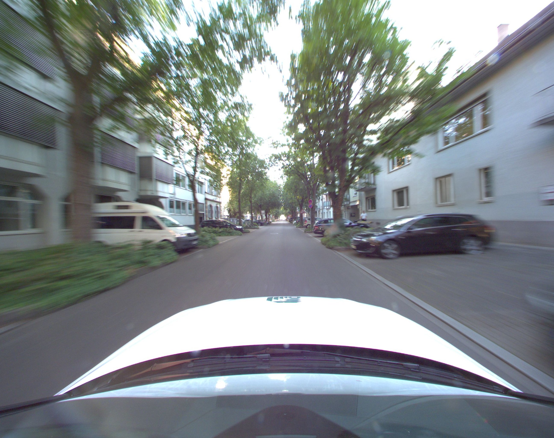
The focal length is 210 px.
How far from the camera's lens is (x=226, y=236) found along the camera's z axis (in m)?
19.5

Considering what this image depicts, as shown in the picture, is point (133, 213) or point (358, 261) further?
point (133, 213)

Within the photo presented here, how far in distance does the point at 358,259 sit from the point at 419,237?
218 cm

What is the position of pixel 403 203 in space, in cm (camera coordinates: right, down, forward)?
(938, -107, 1585)

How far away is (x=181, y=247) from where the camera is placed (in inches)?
367

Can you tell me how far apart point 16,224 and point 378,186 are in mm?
23869

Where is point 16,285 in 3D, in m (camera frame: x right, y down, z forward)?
(-5.04, 1.27, 3.95)

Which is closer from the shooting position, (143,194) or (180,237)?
(180,237)

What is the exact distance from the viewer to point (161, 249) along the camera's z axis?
25.6ft

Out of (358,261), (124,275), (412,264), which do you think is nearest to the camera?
(124,275)

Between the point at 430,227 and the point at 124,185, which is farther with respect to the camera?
the point at 124,185

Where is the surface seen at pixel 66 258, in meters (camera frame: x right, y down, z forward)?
(-5.37, 1.01, 5.20)

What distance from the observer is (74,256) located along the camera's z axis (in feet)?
17.1

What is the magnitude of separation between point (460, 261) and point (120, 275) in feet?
30.5

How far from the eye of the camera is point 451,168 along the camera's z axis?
11.0 meters

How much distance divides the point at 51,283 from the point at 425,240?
387 inches

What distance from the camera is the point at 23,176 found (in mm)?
8607

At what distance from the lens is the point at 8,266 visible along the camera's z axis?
416 centimetres

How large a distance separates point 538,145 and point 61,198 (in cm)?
2011

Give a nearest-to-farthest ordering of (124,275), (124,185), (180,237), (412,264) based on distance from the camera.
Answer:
1. (124,275)
2. (412,264)
3. (180,237)
4. (124,185)

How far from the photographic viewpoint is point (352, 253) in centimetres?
845

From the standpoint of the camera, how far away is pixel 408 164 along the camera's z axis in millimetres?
14683

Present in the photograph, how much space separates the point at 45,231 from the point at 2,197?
6.65ft
